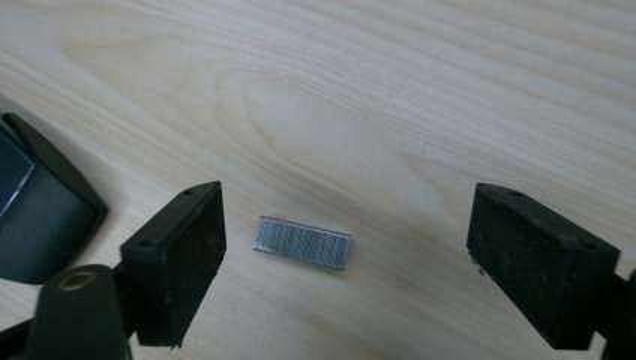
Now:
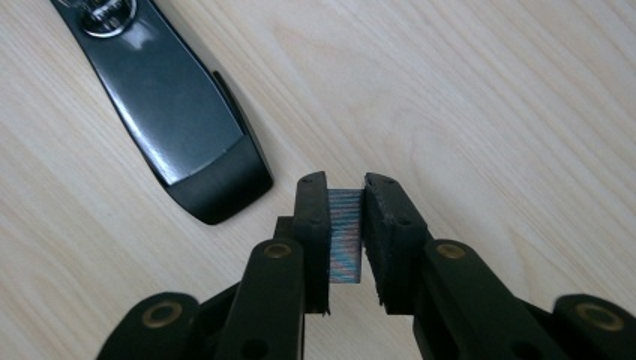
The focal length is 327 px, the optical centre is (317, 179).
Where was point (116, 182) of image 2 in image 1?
out of view
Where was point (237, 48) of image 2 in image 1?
[34, 84]
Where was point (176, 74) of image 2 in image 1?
out of view
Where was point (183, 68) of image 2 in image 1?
out of view
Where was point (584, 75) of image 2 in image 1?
out of view
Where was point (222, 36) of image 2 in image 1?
[15, 78]
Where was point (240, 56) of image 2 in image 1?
[39, 90]
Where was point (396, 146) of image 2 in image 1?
[230, 113]
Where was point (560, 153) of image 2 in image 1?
[421, 44]
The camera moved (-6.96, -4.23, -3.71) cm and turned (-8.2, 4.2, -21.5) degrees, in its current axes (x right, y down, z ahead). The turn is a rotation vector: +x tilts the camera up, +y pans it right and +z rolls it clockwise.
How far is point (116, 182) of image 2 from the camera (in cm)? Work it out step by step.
Match in image 1: out of view, so can't triangulate
Depth ≈ 16.5 cm
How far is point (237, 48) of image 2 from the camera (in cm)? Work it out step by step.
Match in image 1: (34, 84)
Lens distortion: small
With the camera's turn undone = (34, 84) rotated by (8.2, -4.2, 21.5) degrees = (37, -97)
Shift in x = 37 − 237 = -200 px
Pixels from centre = 37 − 317 = -280 px
Depth = (focal length × move right − pixels from centre × move ahead) / shift = (327 × (-6.96) − (-280) × (-3.71)) / (-200) = (-2275.92 − 1038.8) / (-200) = -3314.72 / (-200) = 16.6 cm
